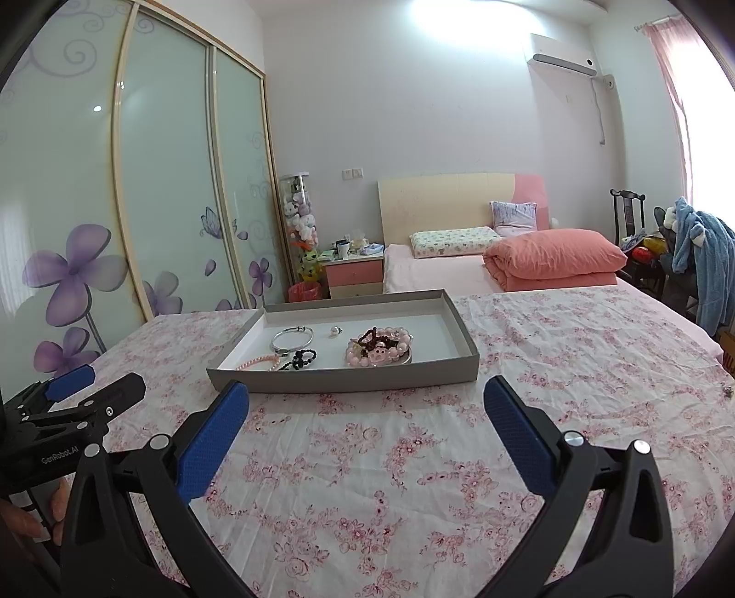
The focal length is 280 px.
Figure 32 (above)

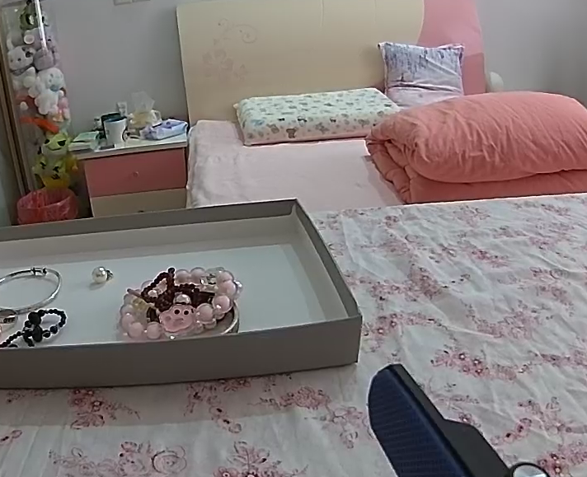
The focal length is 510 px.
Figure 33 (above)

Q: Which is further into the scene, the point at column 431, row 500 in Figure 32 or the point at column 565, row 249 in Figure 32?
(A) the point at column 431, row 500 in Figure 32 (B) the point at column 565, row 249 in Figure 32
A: B
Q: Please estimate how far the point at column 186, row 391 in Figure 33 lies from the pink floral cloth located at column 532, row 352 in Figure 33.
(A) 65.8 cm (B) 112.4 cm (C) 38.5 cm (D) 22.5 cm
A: D
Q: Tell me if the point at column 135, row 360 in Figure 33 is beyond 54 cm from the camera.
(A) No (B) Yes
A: A
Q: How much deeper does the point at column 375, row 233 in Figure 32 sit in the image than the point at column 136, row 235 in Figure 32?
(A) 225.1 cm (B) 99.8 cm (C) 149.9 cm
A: C
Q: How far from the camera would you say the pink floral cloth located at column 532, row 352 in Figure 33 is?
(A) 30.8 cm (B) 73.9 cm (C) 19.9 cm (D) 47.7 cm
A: A
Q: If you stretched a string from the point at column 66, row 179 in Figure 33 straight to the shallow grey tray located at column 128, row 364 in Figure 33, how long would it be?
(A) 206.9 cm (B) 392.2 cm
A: A
